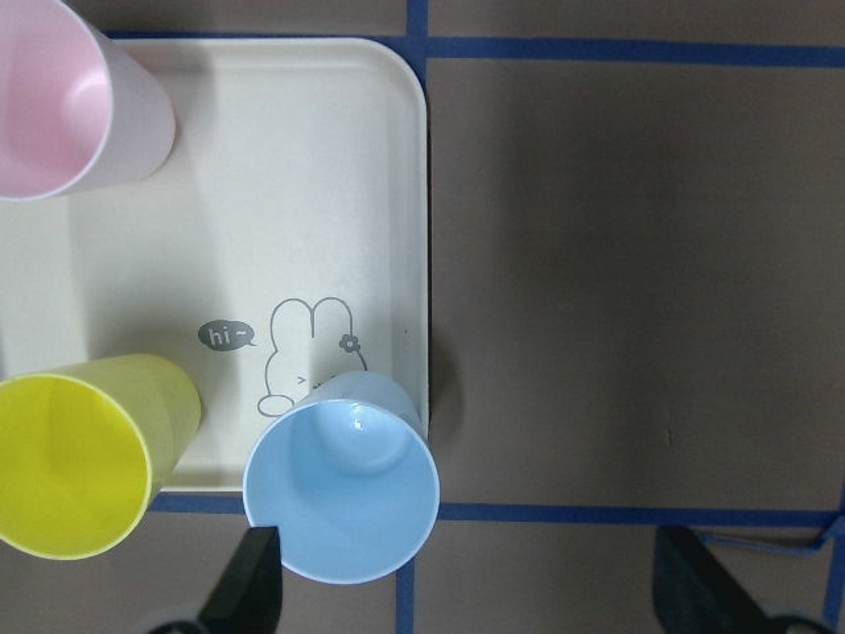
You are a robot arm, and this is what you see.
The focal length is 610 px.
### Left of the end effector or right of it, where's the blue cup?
Left

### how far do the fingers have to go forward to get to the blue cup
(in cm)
14.4 centimeters

